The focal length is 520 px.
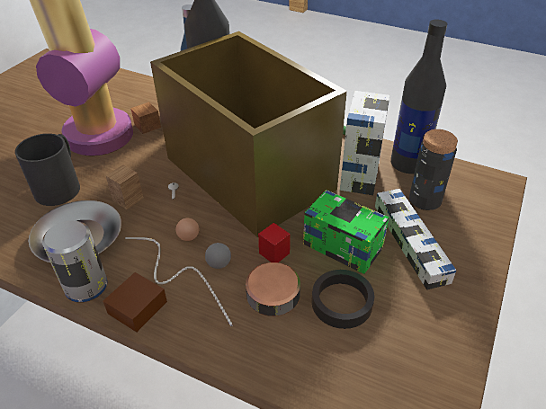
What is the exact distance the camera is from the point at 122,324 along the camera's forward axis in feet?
2.60

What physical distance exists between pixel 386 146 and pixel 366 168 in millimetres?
181

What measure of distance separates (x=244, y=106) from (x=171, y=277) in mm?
439

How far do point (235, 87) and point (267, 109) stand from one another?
9.2 centimetres

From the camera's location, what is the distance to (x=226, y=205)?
0.97 meters

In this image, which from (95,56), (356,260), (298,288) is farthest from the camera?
(95,56)

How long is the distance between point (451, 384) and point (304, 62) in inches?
94.09

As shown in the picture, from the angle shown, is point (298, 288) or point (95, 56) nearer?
point (298, 288)

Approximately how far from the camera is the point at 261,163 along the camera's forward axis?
82.0cm

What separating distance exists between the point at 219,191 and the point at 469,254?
461mm

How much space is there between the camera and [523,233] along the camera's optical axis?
6.203ft

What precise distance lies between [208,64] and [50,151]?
0.34 m

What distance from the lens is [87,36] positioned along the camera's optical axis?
98.3 cm

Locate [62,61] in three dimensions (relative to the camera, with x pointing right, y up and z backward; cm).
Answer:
(-38.4, 26.2, -96.3)

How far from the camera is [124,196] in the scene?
96.0 cm

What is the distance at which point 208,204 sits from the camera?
0.99 m

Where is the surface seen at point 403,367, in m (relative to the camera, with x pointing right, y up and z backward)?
(0.186, -0.232, -0.733)

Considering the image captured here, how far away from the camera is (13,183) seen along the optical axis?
1.04 m

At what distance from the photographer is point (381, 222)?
83.6 cm

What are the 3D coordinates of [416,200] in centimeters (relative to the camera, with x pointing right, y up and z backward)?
(26.9, 0.8, -95.9)

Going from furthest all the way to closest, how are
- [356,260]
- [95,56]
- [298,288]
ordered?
1. [95,56]
2. [356,260]
3. [298,288]
